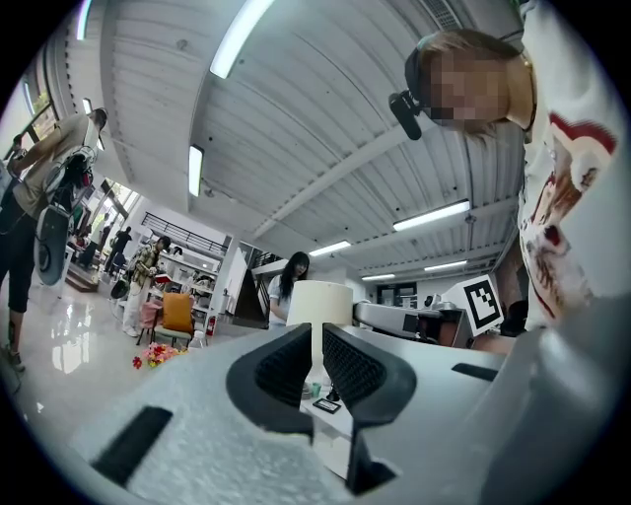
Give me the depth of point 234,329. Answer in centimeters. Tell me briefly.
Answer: From the viewpoint of this photo, point 234,329 is 363.1 centimeters away.
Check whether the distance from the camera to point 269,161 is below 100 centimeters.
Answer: No.
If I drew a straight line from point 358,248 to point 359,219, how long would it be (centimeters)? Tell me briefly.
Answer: As the crow flies, point 358,248 to point 359,219 is 115.4 centimeters.
